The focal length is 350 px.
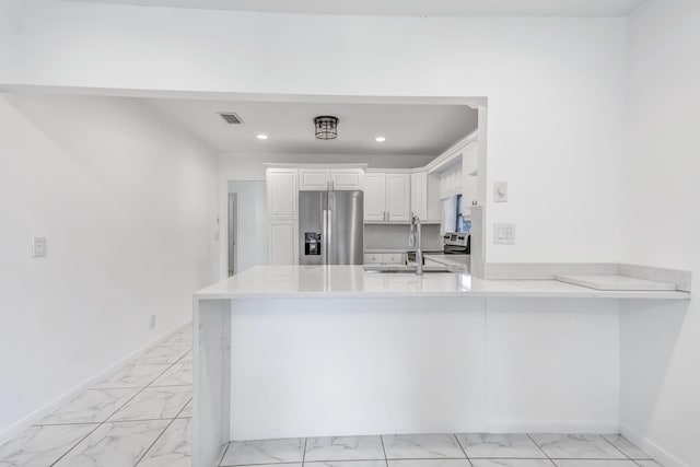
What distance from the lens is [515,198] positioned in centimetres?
201

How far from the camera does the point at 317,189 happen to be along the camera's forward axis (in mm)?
4836

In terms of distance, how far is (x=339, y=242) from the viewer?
462 cm

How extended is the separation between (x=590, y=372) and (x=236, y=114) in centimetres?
356

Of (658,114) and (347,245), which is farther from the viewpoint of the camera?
(347,245)

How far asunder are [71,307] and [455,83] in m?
2.86

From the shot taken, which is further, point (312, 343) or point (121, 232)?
point (121, 232)

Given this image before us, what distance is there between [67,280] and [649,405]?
3498 mm

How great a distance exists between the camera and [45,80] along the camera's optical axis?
183 cm

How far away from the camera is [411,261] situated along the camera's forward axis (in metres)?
4.56

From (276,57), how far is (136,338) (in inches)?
105

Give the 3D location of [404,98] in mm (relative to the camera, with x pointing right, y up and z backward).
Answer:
(313, 777, -2021)

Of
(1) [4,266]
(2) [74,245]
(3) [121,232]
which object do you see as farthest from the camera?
(3) [121,232]

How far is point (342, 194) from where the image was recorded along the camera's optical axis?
4652 mm

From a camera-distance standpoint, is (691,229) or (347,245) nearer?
(691,229)

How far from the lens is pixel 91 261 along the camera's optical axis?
2.57 meters

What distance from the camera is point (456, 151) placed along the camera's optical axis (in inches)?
142

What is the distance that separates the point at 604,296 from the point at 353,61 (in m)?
1.73

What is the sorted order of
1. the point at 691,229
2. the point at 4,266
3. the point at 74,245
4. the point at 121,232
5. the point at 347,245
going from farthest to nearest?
the point at 347,245
the point at 121,232
the point at 74,245
the point at 4,266
the point at 691,229

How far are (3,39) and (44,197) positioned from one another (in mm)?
860

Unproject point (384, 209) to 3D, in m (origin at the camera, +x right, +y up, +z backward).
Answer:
(0.50, 0.35, -5.09)

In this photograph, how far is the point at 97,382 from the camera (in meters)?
2.59

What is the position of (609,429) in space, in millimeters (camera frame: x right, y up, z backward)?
(1449, -1092, -1953)
